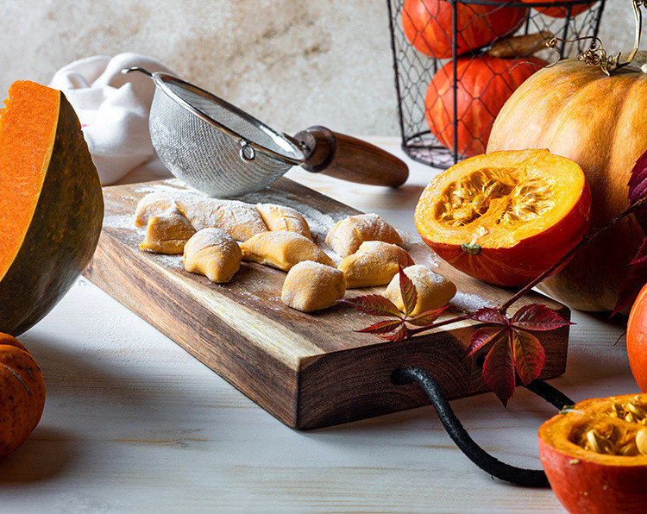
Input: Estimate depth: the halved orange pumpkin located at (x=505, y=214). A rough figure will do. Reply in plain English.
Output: The halved orange pumpkin located at (x=505, y=214) lies at roughly 778mm from the camera.
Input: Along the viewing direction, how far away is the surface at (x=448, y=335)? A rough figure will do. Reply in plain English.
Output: In this image, the depth of the surface at (x=448, y=335) is roughly 730mm.
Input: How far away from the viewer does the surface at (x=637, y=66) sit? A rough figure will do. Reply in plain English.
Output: The surface at (x=637, y=66) appears at a camera distance of 813mm.
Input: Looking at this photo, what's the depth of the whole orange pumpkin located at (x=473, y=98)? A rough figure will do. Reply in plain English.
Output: Along the camera's viewing axis, the whole orange pumpkin located at (x=473, y=98) is 1128mm out.
